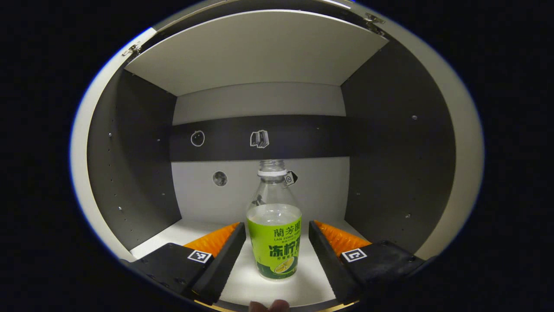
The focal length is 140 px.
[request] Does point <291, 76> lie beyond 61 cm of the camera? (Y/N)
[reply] N
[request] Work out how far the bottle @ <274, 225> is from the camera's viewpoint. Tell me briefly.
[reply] 11.9 cm, roughly.
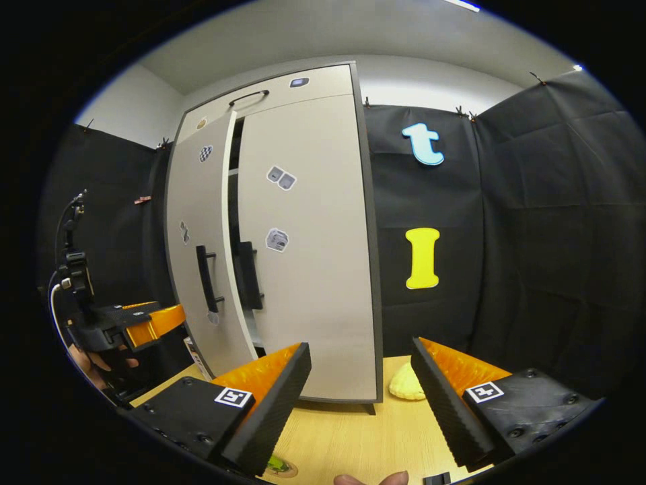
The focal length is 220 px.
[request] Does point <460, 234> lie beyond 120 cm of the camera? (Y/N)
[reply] N
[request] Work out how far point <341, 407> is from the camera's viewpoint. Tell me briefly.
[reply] 48.6 cm, roughly.
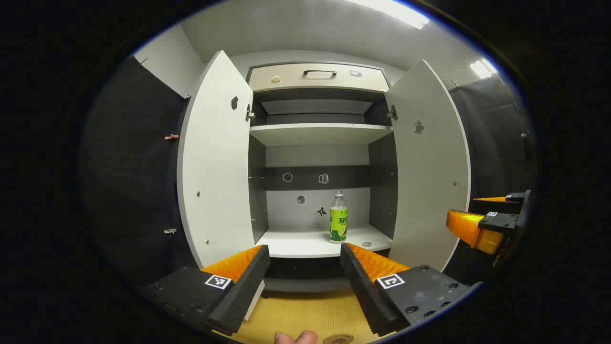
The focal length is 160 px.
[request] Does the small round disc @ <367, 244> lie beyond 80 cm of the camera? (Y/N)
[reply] N
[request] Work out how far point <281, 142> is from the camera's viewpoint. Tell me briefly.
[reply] 64.4 cm, roughly.
